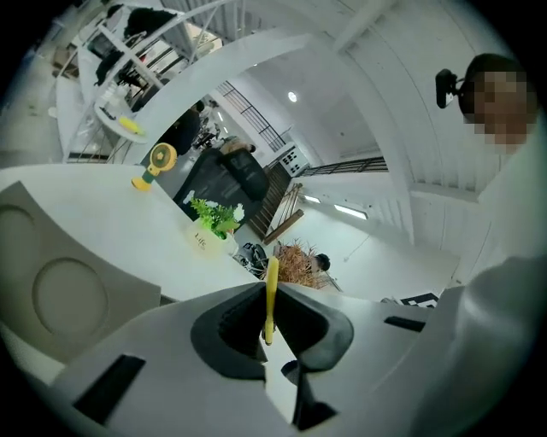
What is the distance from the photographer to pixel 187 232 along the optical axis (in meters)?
0.337

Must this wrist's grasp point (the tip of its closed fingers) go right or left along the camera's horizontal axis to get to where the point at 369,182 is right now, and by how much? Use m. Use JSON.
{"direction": "right", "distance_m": 1.938}

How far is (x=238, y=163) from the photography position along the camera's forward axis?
0.685 m

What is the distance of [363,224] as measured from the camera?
117.97 inches

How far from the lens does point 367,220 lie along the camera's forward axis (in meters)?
2.984

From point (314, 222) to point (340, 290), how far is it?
2.739 metres

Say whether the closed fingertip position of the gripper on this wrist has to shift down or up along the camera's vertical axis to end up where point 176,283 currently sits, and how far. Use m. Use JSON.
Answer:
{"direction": "down", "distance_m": 0.079}

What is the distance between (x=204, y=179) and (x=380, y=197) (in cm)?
294.4

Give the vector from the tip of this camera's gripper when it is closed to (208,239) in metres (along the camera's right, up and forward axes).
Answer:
(-0.183, -0.003, 0.225)

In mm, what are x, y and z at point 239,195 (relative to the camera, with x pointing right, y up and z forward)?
(-194, 142, 773)

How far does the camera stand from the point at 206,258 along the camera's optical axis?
13.92 inches

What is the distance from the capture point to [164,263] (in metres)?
0.220

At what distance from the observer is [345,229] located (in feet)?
10.932

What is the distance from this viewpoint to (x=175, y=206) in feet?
1.281

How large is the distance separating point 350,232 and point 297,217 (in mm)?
1541

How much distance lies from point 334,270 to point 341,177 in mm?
2361

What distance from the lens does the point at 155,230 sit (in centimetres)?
25.0

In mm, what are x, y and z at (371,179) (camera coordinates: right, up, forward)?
(1960, 775, 2112)

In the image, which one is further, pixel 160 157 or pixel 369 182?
pixel 369 182

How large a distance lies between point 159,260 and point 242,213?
0.236m

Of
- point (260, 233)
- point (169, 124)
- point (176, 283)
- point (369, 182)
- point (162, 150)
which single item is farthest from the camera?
point (260, 233)

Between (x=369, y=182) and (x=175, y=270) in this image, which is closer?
(x=175, y=270)

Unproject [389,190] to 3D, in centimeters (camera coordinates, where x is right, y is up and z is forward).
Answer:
(205.7, 49.5, 177.1)

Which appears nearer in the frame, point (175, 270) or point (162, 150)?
point (175, 270)

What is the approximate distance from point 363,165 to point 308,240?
2745 mm

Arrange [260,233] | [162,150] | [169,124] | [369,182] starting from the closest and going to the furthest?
1. [162,150]
2. [169,124]
3. [369,182]
4. [260,233]

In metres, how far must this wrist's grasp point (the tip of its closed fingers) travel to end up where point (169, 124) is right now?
1.577
